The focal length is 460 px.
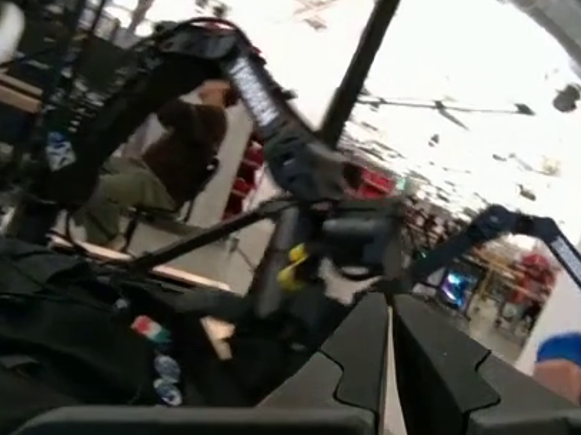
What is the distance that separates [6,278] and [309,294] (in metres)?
0.22

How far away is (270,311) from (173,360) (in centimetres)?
9.0

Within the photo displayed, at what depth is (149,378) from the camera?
0.30 meters

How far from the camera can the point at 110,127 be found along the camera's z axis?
0.64 metres

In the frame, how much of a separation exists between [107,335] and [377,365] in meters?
0.28

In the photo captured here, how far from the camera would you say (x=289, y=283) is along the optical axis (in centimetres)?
41.6

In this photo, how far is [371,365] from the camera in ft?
0.22

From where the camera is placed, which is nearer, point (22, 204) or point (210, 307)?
point (210, 307)

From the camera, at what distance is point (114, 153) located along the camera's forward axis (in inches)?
26.33

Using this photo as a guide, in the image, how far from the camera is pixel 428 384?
0.07 meters

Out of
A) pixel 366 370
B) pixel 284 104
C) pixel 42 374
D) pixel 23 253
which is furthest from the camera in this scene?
pixel 284 104

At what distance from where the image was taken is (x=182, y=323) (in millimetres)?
381

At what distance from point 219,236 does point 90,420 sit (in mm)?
702

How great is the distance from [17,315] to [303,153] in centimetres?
26.2

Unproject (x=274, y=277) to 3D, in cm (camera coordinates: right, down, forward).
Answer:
(-1.3, 5.4, 42.1)

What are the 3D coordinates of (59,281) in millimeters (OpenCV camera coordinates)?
(-165, 47, 352)

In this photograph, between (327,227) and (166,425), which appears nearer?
(166,425)

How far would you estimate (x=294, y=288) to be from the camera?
1.359 ft

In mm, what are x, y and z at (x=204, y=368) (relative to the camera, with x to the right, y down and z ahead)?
(-64, 116, 359)

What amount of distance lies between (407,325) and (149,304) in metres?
0.33

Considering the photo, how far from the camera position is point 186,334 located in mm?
378

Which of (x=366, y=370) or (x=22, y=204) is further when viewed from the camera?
(x=22, y=204)

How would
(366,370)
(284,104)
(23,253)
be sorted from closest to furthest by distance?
(366,370) → (23,253) → (284,104)
